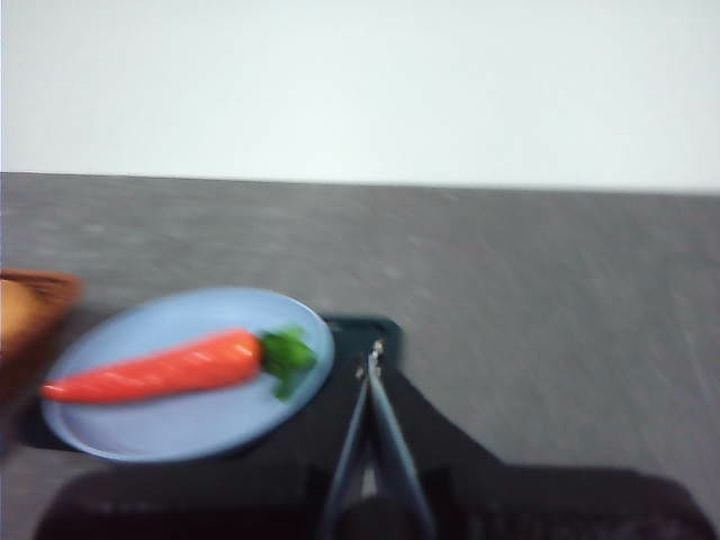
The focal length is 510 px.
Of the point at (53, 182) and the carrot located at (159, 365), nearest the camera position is the carrot located at (159, 365).
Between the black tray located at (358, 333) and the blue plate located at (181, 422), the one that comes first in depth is the blue plate.
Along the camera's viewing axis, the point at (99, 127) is 32.3 inches out.
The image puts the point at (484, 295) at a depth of 19.9 inches.
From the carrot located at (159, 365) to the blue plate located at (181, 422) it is 1.7 inches.
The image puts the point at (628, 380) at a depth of 15.6 inches.
